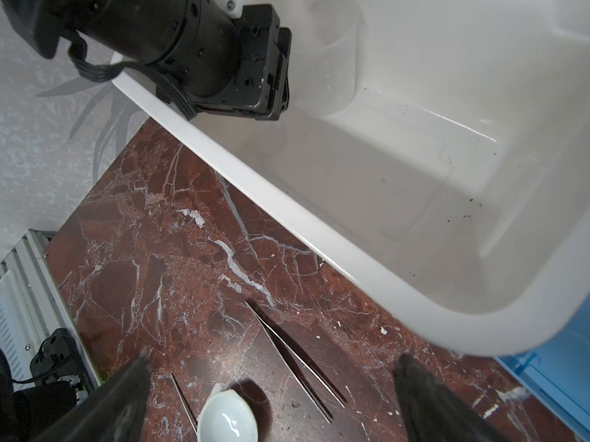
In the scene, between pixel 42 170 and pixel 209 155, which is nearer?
pixel 209 155

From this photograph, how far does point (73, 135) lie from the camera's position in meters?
0.406

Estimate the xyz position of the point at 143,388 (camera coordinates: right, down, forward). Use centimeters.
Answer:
(-5.4, 5.5, 8.2)

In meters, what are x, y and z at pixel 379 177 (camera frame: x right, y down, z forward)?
(0.094, -0.047, 0.299)

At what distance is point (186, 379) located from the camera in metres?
0.284

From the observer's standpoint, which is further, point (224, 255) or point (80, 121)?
point (80, 121)

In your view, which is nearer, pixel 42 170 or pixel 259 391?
pixel 259 391

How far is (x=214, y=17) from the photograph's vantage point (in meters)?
0.151

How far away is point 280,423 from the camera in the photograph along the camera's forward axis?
9.96 inches

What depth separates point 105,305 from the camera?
338 millimetres

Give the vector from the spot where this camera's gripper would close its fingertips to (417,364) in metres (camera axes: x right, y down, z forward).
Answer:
(0.052, -0.006, -0.005)

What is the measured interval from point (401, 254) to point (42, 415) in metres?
0.427

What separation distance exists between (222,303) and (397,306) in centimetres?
24.2

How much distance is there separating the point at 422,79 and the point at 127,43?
0.998 feet

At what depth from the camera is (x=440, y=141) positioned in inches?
11.59

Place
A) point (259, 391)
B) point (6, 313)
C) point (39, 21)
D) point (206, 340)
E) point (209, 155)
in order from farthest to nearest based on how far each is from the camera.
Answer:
1. point (6, 313)
2. point (206, 340)
3. point (259, 391)
4. point (209, 155)
5. point (39, 21)

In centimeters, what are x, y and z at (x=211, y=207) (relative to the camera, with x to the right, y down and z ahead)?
(-12.0, -1.7, 34.4)

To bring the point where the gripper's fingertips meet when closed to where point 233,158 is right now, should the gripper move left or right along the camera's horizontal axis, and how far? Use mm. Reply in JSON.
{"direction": "left", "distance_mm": 27}

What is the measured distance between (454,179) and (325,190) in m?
0.132

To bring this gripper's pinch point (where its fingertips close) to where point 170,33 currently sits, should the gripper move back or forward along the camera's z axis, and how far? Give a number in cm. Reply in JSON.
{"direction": "forward", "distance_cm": 3.4}

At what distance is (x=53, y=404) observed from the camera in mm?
263

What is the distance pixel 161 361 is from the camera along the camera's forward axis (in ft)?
0.974

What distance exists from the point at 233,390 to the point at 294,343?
77 mm

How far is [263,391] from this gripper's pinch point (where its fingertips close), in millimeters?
211

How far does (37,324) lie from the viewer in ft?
1.166

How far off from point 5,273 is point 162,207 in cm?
35.5

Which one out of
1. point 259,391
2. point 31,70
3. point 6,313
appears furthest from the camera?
point 6,313
